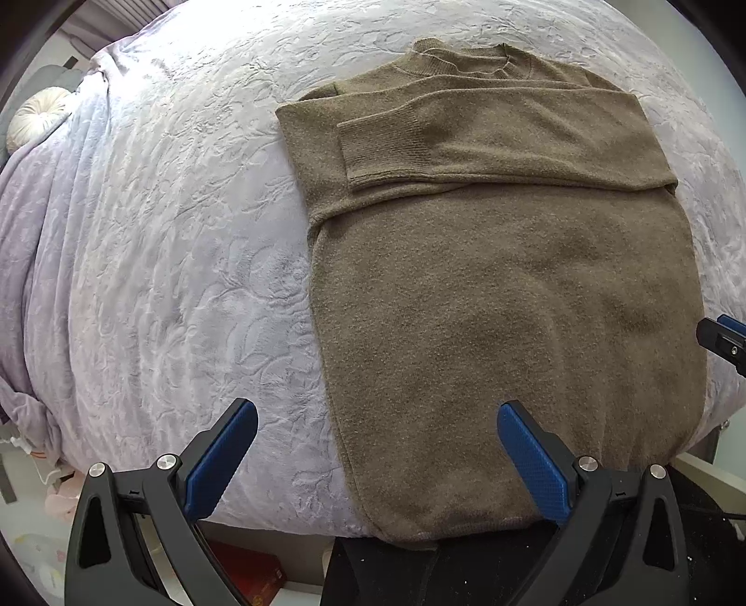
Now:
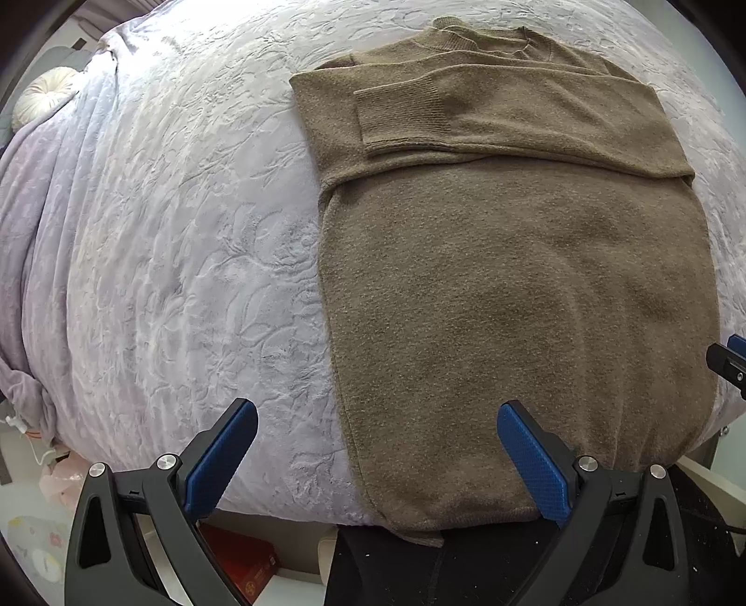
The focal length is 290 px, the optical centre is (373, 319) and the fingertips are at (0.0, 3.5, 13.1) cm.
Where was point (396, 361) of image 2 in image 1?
[384, 387]
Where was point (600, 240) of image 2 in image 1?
[579, 260]
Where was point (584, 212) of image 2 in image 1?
[562, 235]
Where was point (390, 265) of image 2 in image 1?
[375, 297]
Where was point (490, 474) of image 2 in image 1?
[477, 487]
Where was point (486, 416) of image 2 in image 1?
[471, 434]
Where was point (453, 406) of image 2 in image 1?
[439, 426]
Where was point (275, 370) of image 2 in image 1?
[274, 396]
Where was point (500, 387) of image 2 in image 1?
[483, 406]
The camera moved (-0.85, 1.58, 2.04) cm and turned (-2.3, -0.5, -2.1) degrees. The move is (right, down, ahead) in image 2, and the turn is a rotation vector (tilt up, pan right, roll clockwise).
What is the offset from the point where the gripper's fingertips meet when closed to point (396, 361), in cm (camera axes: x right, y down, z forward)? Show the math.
Same point in image 1: (384, 387)
Lens distortion: small
With the camera's turn undone = (384, 387) rotated by (2.3, 0.5, 2.1) degrees = (384, 375)
Parallax in y = 375 - 361 = 14 px
Pixels from centre = 375 - 319 = 56 px
Depth = (focal length × move down - pixels from centre × move ahead) / parallax = (290 × 1.58 - 56 × 2.04) / 14 = (458.2 - 114.24) / 14 = 343.96 / 14 = 24.6 cm
Right of the camera = (x - centre x) × depth / focal length = (396 - 373) × 24.6 / 290 = 2.0 cm
Down from the camera = (y - centre y) × depth / focal length = (361 - 319) × 24.6 / 290 = 3.6 cm
Offset = (right, down, depth) - fingertips = (2.0, 3.6, 24.6) - (0.0, 3.5, 13.1) = (2.0, 0.1, 11.5) cm
Would closing now pinch that exact spot? no
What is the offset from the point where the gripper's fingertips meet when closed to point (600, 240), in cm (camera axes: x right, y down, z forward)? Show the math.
Same point in image 1: (579, 260)
Lens distortion: too large to triangulate
Estimated depth ≈ 19.8 cm
Right of the camera ≈ 21.0 cm
Down from the camera ≈ -7.3 cm
Offset = (right, down, depth) - fingertips = (21.0, -7.3, 19.8) - (0.0, 3.5, 13.1) = (21.0, -10.8, 6.7) cm
Would closing now pinch that exact spot? no
